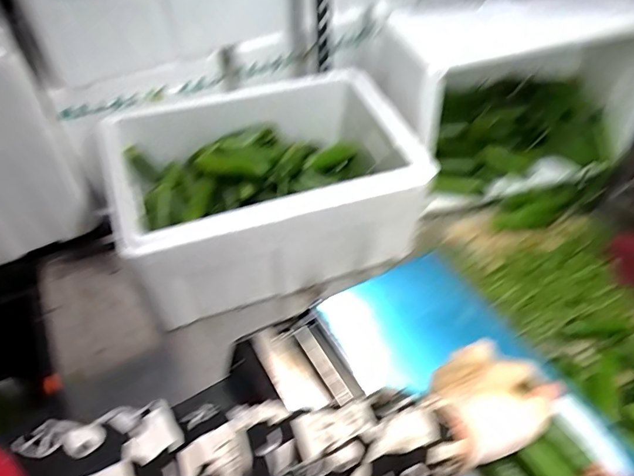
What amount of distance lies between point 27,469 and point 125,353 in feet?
1.66

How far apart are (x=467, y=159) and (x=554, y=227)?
8.03 inches

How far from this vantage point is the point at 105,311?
2.408ft

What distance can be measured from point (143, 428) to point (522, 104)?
34.74 inches

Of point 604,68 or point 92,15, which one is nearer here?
point 92,15

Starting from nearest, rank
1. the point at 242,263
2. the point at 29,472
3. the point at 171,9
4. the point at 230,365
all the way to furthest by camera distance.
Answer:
the point at 29,472 → the point at 230,365 → the point at 242,263 → the point at 171,9

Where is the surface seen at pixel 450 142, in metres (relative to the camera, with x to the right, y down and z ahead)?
(0.252, -0.178, 0.877)

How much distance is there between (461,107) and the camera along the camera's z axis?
889mm

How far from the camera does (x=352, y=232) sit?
0.69 metres

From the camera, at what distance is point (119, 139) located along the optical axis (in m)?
0.77

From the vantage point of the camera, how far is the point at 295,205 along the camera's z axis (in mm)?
619

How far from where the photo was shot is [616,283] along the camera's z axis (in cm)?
80.7

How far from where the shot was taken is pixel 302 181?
71.6 cm

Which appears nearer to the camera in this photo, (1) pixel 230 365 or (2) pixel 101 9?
(1) pixel 230 365

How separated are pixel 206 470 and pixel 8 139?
604mm

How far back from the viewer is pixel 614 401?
62.5 cm

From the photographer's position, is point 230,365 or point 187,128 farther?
point 187,128

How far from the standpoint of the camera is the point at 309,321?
20.16 inches

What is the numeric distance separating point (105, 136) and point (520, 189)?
0.73 meters

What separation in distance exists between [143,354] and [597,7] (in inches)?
39.25

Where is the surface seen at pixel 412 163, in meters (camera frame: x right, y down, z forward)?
(0.141, -0.107, 0.679)

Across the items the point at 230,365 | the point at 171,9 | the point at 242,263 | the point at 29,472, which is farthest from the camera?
the point at 171,9

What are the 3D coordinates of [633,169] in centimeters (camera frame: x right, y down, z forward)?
(57.0, -12.0, 82.5)
